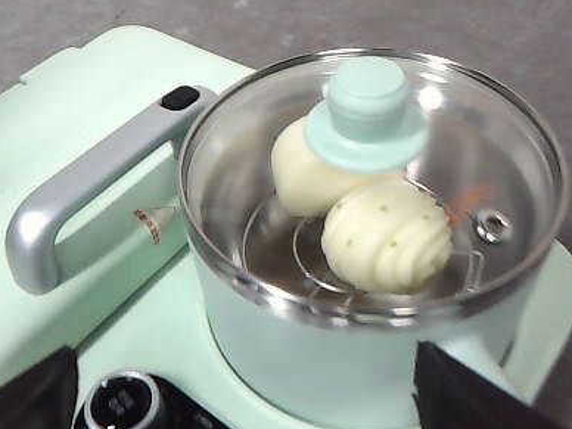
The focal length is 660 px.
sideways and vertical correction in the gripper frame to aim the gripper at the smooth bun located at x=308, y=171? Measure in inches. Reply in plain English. To center the smooth bun located at x=308, y=171 on the tool axis, the gripper moves 1.2 inches to the right and 1.0 inches down.
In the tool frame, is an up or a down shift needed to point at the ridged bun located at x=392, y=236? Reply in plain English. In the gripper frame, pointing straight at the ridged bun located at x=392, y=236 requires the gripper to move down.
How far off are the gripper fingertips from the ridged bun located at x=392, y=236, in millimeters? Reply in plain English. Distance from the claw tips to the ridged bun located at x=392, y=236 is estimated at 167 millimeters.
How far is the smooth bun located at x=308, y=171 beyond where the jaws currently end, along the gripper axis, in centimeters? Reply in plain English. Along the gripper's pointing direction, the smooth bun located at x=308, y=171 lies ahead of the fingertips by 19.4 centimeters.
